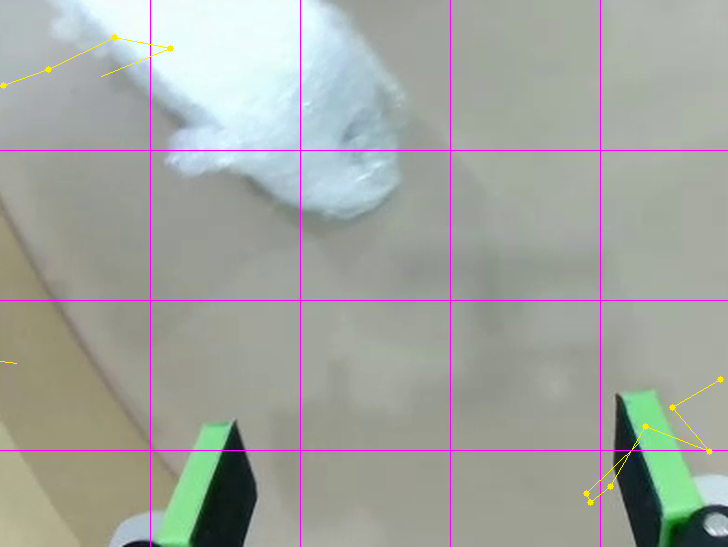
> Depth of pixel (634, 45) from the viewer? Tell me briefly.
Approximately 25.4 cm.
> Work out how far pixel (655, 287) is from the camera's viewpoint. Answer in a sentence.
I'd estimate 24.7 cm.
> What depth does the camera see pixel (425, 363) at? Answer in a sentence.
It's about 26.5 cm away.
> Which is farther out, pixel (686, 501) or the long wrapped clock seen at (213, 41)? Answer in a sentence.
I think the long wrapped clock seen at (213, 41).
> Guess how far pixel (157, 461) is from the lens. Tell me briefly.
28.4 cm or so.
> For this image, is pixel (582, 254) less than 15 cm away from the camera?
No
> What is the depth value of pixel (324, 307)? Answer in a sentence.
I'd say 27.5 cm.
